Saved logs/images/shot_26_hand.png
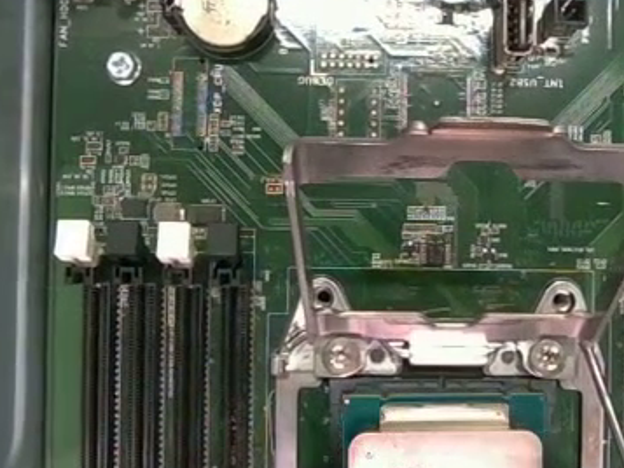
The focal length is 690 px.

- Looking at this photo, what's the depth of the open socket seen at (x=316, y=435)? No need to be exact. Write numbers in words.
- sixteen centimetres
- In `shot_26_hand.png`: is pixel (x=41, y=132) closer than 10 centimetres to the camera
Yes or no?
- no
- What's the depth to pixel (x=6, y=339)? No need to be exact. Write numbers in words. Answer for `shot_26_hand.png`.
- sixteen centimetres
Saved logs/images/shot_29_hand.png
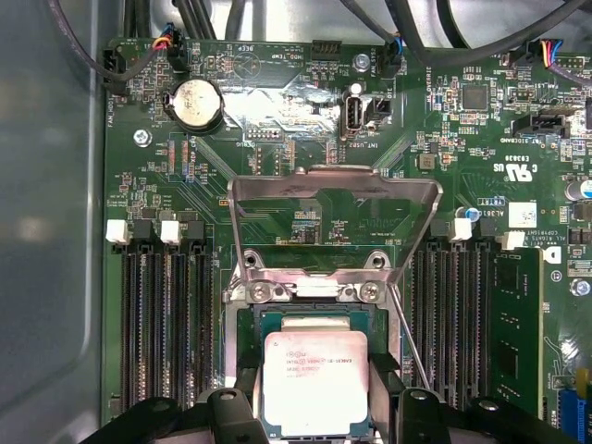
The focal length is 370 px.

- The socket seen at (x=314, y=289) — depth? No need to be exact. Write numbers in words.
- sixteen centimetres
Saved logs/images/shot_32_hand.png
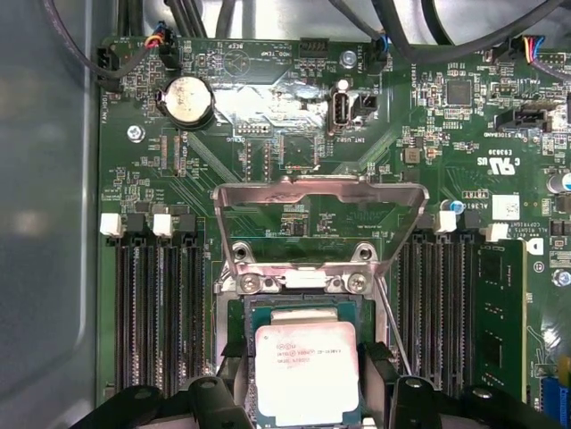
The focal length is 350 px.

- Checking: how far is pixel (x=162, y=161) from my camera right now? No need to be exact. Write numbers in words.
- sixteen centimetres
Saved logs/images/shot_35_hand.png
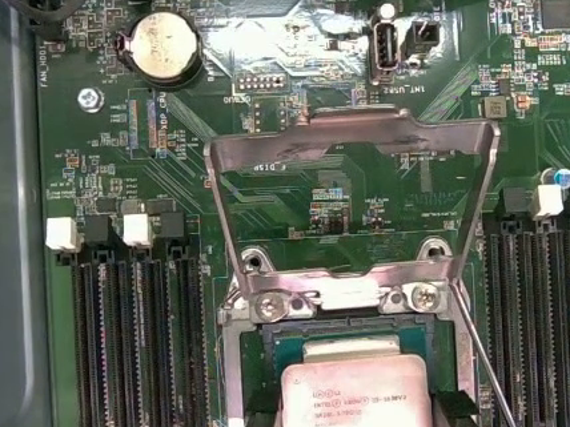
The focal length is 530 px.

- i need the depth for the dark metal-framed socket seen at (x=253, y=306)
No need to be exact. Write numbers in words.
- sixteen centimetres
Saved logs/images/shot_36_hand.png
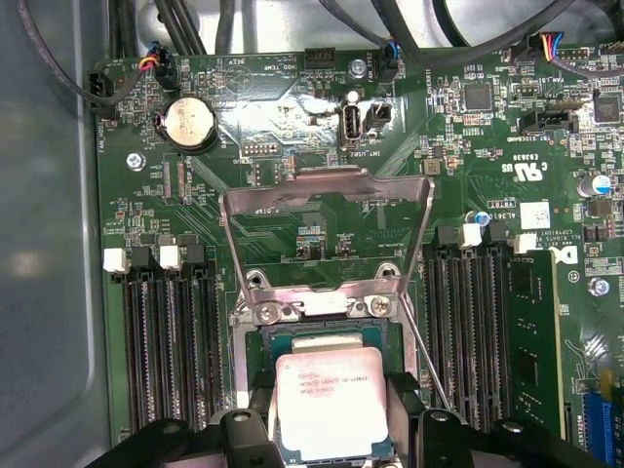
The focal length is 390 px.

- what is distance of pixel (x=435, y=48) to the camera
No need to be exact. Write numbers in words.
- seventeen centimetres
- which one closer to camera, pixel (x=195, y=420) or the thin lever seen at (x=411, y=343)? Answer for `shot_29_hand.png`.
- pixel (x=195, y=420)
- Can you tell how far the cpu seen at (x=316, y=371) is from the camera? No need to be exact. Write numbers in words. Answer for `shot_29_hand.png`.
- fifteen centimetres
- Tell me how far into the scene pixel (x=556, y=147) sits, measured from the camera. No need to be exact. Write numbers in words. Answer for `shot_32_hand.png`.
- seventeen centimetres
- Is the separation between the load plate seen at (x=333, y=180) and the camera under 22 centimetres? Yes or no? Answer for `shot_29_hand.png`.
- yes
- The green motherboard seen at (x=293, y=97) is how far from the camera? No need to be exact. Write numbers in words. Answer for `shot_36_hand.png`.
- sixteen centimetres
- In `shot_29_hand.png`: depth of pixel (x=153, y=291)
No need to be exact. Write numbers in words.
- sixteen centimetres
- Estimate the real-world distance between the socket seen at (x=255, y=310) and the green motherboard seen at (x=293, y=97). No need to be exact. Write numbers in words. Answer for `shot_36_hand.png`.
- nine centimetres
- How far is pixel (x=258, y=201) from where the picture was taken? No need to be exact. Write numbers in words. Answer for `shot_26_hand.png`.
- sixteen centimetres
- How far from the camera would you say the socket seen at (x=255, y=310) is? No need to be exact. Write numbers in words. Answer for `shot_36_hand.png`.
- sixteen centimetres
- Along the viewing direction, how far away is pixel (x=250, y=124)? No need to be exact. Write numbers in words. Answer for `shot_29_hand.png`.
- sixteen centimetres
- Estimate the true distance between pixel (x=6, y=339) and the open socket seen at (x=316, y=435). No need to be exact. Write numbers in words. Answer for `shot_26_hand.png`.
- seven centimetres
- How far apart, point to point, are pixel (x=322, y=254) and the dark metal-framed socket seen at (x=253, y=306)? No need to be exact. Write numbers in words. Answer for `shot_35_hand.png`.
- three centimetres
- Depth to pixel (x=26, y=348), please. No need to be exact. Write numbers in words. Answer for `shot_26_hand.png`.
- sixteen centimetres
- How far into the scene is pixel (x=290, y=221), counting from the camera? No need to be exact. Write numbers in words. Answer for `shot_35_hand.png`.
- sixteen centimetres
